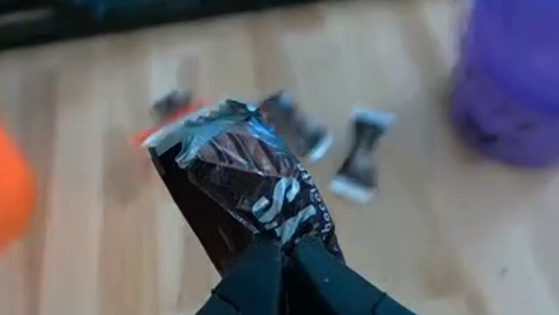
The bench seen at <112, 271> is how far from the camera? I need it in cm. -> Approximately 32.6 cm
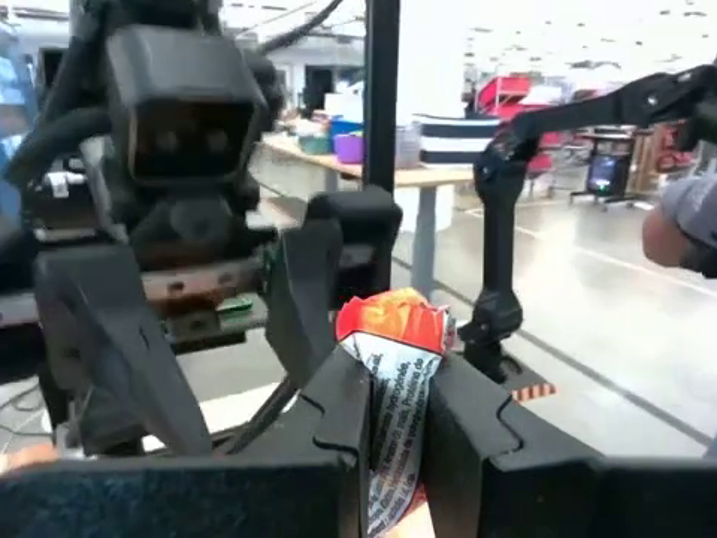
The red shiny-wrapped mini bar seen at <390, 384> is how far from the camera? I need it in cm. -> Approximately 8.7 cm
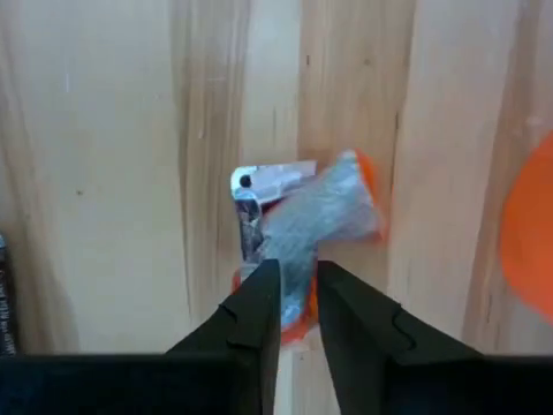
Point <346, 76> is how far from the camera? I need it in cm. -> Approximately 13.7 cm
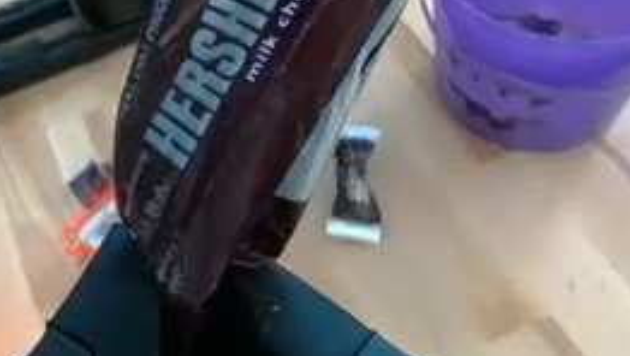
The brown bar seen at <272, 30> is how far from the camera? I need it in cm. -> Approximately 8.2 cm
